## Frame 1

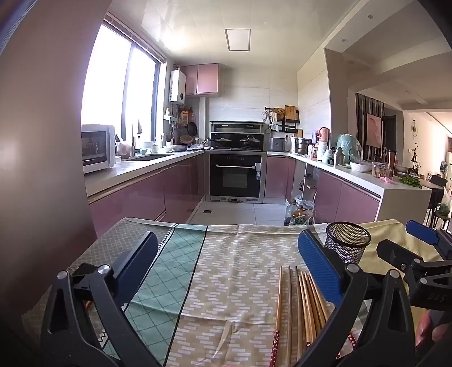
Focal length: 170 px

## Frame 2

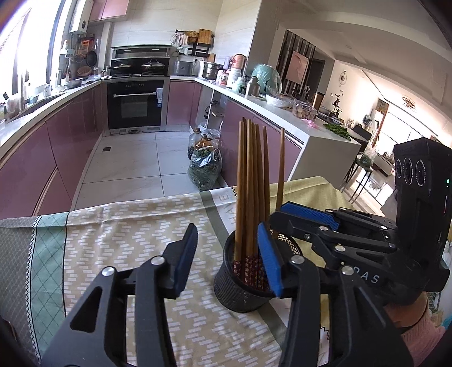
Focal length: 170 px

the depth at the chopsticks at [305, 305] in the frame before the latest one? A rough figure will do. 0.2 m
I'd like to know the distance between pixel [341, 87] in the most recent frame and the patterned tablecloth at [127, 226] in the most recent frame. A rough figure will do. 5.4 m
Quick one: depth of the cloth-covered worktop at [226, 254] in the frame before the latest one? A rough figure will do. 0.4 m
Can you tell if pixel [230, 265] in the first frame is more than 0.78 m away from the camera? nope
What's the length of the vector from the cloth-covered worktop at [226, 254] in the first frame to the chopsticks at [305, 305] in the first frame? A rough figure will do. 0.2 m
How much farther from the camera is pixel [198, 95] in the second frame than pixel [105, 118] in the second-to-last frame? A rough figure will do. 0.7 m
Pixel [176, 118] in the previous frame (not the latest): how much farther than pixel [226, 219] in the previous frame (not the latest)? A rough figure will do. 0.4 m
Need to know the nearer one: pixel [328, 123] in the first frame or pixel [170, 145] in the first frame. pixel [328, 123] in the first frame
